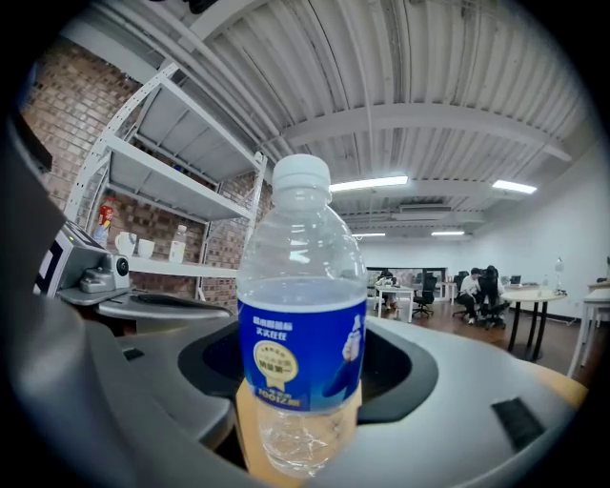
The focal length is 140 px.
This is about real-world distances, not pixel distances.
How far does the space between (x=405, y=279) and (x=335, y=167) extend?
3795 millimetres

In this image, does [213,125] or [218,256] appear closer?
[213,125]

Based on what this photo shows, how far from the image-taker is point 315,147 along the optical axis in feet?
6.146

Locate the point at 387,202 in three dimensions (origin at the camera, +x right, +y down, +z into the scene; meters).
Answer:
(1.970, -0.965, 3.083)

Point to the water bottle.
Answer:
[300,325]

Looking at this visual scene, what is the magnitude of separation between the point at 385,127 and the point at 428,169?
54.14 inches

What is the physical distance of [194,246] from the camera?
42.87 inches

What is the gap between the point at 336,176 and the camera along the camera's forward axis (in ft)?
8.250

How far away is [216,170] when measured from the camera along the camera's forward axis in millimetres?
1011

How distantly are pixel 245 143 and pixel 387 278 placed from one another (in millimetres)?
3682

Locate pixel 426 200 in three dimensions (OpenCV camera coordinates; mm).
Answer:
(2804, -977, 2653)

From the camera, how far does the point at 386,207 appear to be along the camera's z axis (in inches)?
130.11

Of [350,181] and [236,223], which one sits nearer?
[236,223]

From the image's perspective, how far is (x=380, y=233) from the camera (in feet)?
12.858

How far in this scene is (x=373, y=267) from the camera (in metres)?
4.110

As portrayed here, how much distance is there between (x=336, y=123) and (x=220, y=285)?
2113mm

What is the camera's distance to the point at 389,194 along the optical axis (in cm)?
240.1

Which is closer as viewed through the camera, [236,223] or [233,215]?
[233,215]
